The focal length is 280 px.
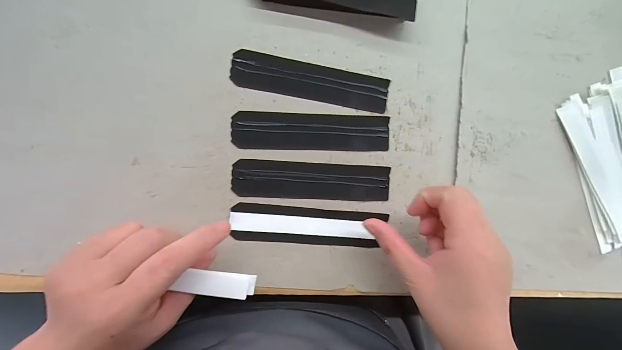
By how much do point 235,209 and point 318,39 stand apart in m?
0.166

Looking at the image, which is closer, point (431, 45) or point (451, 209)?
point (451, 209)

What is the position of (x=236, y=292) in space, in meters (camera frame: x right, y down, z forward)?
(-0.054, 0.085, 0.203)

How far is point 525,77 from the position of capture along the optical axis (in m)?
0.284

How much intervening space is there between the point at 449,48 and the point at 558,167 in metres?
0.171

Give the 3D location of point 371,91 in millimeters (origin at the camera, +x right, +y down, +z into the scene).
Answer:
(55, -77, 257)

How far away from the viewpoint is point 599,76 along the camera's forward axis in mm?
300

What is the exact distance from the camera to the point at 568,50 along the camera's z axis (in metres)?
0.293

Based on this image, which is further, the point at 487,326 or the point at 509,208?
the point at 509,208

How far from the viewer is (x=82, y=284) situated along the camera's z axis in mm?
164

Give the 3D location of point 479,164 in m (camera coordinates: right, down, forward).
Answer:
(0.166, -0.010, 0.274)

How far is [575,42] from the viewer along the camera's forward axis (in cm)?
29.3

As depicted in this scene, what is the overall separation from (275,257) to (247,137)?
105 millimetres

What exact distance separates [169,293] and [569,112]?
15.90 inches

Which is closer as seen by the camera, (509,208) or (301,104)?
(301,104)

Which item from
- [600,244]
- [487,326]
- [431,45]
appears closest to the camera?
[487,326]

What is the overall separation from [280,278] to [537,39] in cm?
34.7

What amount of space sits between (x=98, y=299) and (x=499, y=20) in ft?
1.321

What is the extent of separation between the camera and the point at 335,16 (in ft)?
0.831

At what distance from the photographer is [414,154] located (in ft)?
0.867

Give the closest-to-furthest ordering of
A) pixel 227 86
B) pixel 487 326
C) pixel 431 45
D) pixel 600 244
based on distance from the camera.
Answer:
pixel 487 326 → pixel 227 86 → pixel 431 45 → pixel 600 244

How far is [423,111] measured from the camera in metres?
0.266

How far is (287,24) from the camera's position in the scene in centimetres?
24.4
